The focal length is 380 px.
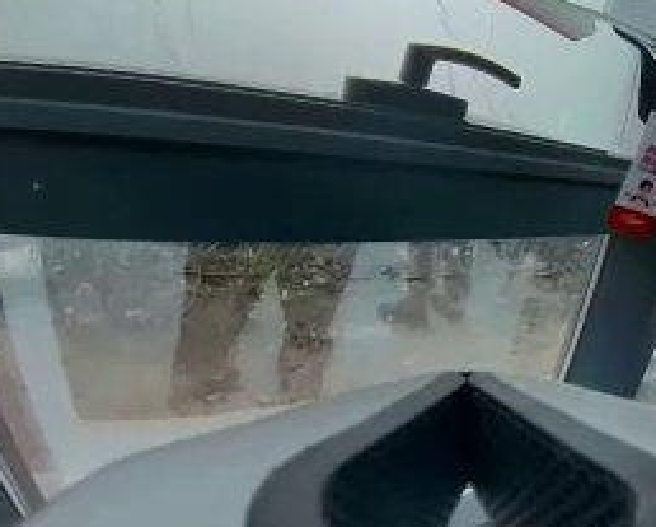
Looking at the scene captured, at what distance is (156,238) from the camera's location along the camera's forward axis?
27.8cm

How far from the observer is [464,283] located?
0.486m

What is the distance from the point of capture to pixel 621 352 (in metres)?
0.535

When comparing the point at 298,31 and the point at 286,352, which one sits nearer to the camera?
the point at 298,31

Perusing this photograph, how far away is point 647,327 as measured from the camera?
0.486 m

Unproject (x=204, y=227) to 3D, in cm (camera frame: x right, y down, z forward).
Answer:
(-8.7, -2.3, 28.1)

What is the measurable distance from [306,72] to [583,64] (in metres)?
0.351

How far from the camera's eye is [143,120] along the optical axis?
233mm

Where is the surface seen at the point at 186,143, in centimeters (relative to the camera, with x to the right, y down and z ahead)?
(-9.5, -7.4, 25.1)

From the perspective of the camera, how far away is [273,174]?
274 mm

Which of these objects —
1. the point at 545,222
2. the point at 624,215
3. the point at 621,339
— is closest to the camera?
the point at 624,215

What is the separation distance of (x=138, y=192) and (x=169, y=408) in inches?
10.88

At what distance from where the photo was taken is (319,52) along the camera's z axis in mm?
295

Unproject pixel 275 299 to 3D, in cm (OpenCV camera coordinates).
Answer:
(-5.3, 3.6, 41.2)

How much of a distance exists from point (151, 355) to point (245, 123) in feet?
0.867

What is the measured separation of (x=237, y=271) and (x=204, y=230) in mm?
108

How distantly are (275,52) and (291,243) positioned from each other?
5.99 inches

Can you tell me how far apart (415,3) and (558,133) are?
0.247m

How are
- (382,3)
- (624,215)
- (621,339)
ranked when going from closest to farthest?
1. (624,215)
2. (382,3)
3. (621,339)

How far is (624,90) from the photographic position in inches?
15.57

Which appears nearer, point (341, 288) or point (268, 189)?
point (268, 189)

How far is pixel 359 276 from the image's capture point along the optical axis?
0.430m
